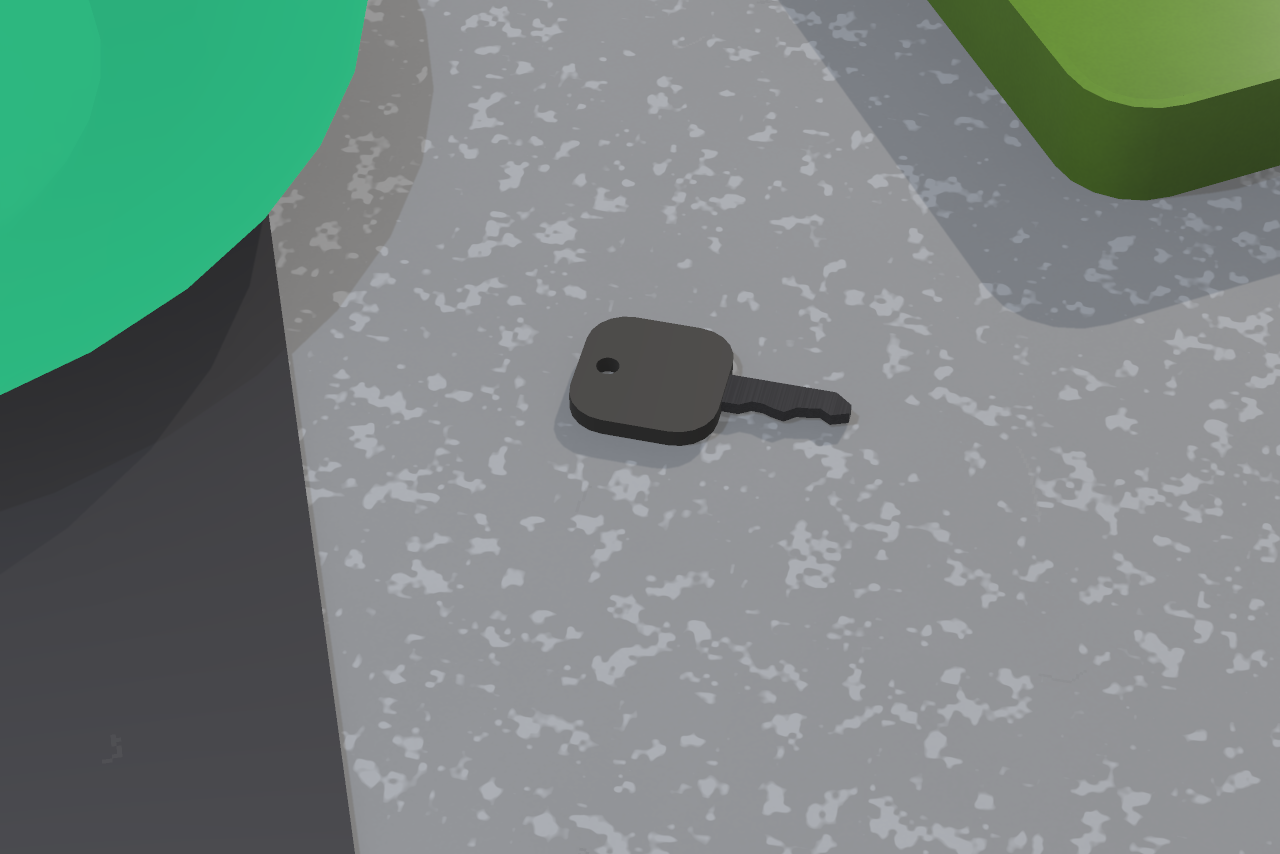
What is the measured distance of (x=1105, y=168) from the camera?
575 millimetres

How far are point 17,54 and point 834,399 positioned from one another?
0.173m

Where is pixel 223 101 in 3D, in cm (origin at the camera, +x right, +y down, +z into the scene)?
(-7.5, -5.8, 57.2)

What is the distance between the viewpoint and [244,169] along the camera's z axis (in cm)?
55.2

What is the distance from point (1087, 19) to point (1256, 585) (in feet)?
0.468

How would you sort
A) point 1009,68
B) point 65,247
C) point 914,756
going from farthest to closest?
point 1009,68 → point 65,247 → point 914,756

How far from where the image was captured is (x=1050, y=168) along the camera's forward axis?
0.584 metres

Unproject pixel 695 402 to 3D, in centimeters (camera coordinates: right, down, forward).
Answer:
(0.9, -0.4, 53.6)

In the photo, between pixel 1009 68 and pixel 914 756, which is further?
pixel 1009 68

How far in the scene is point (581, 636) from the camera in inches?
19.85

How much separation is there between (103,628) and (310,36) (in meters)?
0.129

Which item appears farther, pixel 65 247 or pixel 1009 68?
pixel 1009 68

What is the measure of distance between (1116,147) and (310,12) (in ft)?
0.486

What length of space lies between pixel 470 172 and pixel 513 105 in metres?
0.020

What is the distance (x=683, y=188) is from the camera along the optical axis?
580mm

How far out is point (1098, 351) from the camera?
0.550 m

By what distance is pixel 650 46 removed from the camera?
1.995ft

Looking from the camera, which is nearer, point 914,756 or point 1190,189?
point 914,756

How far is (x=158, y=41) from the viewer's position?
23.35 inches

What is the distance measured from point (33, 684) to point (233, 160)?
0.356ft

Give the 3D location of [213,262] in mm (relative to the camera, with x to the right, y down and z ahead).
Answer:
(-71, -27, 531)

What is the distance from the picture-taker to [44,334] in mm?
523

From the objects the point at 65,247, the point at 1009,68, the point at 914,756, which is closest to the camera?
the point at 914,756
